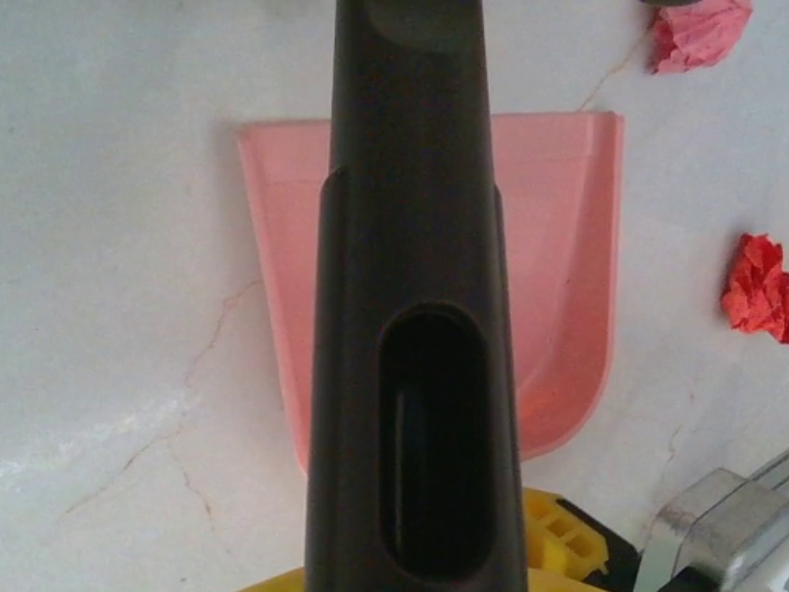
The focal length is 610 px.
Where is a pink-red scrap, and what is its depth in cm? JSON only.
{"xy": [697, 31], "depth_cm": 21.4}
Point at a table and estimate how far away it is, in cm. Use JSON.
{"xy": [69, 312], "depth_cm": 16.4}
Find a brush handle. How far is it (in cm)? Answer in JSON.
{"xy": [410, 391], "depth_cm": 8.0}
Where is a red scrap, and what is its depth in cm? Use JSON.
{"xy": [767, 287], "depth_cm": 30.1}
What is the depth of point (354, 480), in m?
0.066
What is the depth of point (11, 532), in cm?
18.2
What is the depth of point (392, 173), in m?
0.074
